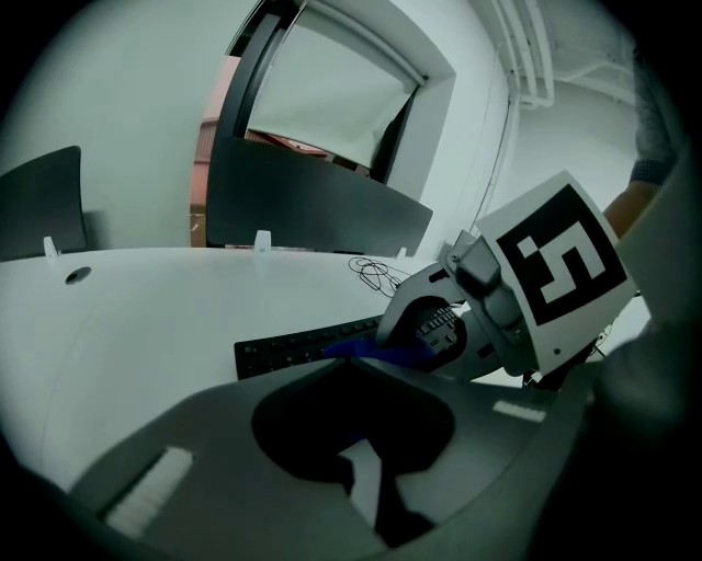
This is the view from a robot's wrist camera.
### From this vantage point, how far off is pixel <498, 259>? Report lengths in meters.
0.079 m

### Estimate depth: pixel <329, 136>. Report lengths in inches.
24.6 in

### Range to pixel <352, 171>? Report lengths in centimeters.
40.7 cm

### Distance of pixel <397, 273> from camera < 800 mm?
Yes

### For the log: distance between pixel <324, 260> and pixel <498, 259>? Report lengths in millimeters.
435 mm

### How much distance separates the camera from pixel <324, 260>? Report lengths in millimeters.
480 mm

